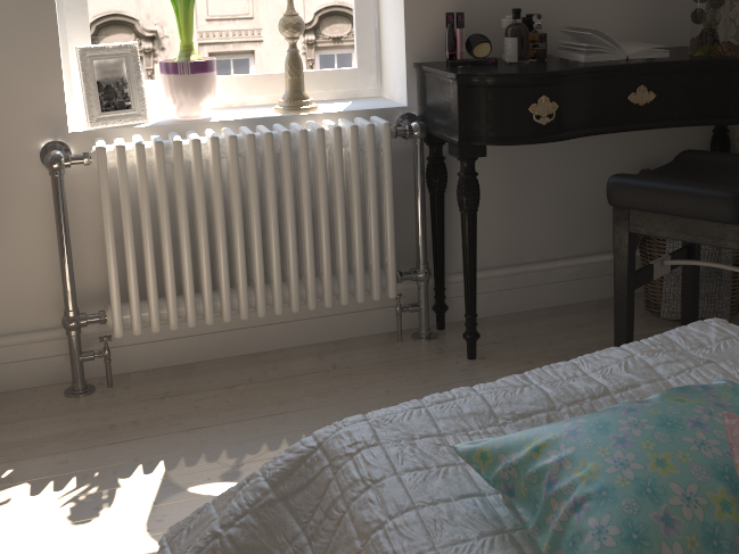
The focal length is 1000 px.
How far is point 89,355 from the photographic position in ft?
9.18

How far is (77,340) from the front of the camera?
9.11ft

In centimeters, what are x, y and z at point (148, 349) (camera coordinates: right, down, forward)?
(-62, 20, 293)

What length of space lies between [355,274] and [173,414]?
24.6 inches

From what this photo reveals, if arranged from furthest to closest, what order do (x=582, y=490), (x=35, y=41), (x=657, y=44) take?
(x=657, y=44), (x=35, y=41), (x=582, y=490)

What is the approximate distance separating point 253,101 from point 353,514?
2063mm

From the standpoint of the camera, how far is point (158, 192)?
2.67 meters

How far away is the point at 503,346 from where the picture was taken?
297cm

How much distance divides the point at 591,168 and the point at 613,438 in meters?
2.26

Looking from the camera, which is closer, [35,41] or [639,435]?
[639,435]

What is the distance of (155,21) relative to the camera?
9.63ft

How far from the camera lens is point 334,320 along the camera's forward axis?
10.1ft

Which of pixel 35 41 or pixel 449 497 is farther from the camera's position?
pixel 35 41

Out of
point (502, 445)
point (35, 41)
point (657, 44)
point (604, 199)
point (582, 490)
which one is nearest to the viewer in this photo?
point (582, 490)

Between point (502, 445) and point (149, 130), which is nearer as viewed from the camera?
point (502, 445)

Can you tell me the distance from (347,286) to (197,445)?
65cm

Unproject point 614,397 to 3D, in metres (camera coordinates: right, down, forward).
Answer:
(0.34, 0.17, 1.39)

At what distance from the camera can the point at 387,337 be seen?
3.10 metres

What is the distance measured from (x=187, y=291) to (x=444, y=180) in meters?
0.81

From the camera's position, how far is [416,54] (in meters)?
2.92

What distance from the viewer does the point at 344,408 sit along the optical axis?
104 inches

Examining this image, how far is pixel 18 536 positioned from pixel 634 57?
77.9 inches

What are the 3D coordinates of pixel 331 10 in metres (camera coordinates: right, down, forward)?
(-0.12, -0.83, 3.07)
